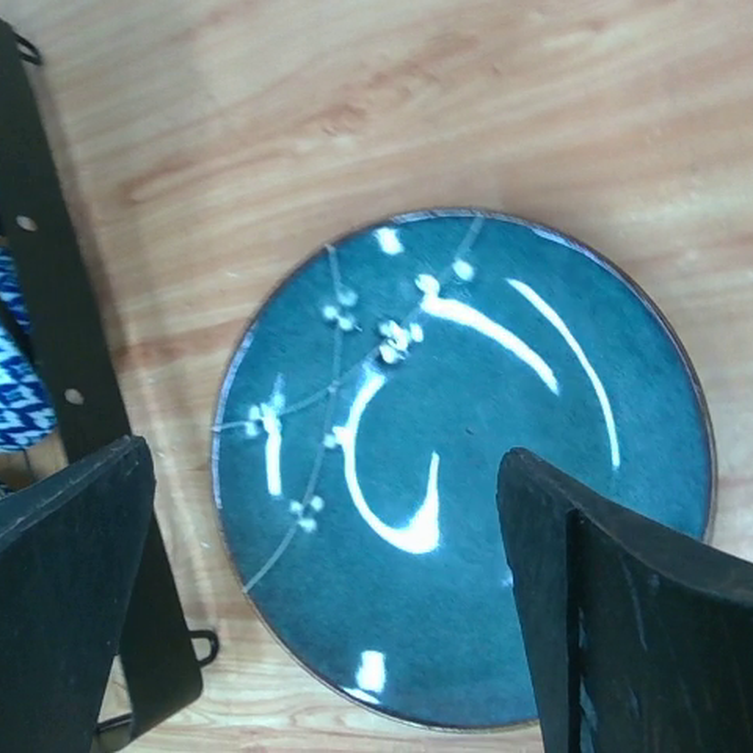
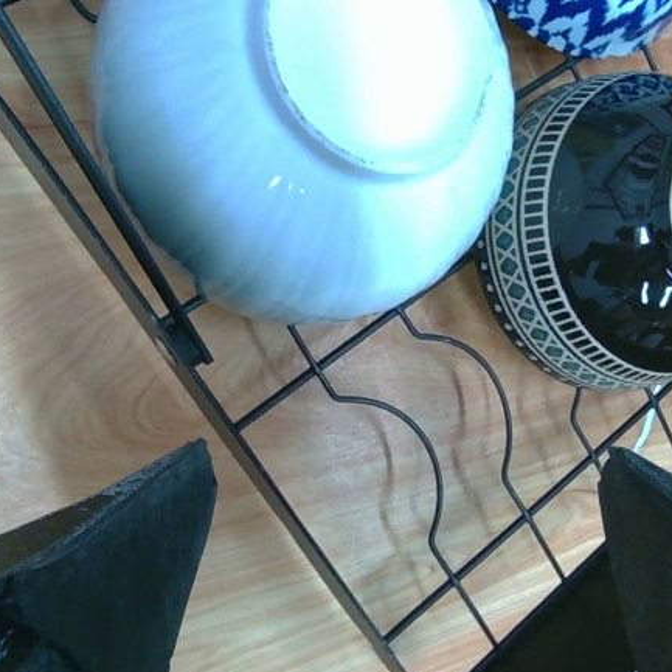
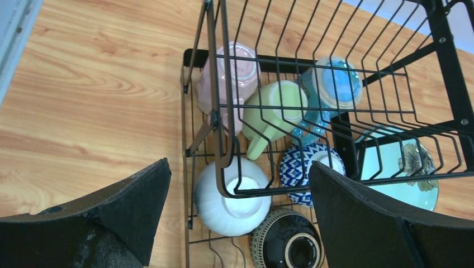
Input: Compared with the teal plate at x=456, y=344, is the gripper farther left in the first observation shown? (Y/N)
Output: Y
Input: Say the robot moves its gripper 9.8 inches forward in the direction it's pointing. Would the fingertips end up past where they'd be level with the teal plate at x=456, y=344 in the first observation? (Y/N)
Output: Y
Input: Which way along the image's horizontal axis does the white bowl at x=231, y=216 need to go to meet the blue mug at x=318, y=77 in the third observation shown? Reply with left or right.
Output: right
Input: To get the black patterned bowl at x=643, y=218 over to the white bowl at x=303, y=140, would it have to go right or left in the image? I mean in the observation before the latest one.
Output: left
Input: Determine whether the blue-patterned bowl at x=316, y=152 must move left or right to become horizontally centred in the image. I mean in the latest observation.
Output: left
